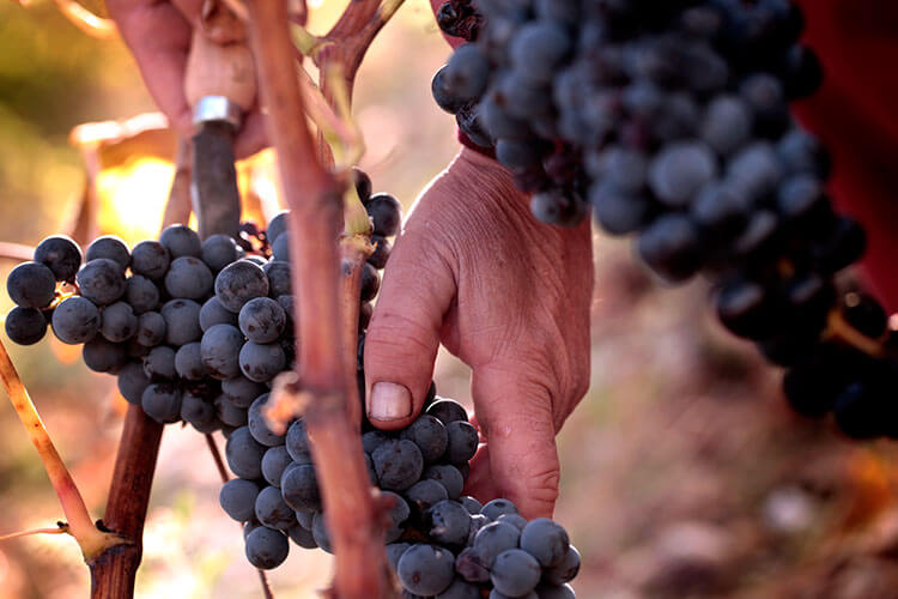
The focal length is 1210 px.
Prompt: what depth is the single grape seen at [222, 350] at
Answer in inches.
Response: 12.6 in

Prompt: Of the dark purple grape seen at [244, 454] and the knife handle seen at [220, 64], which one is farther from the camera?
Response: the knife handle

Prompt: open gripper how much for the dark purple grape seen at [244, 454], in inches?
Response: 0.6 in

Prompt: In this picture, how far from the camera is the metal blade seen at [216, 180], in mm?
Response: 384 mm

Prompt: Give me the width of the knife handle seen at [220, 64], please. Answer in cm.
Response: 2.2 cm

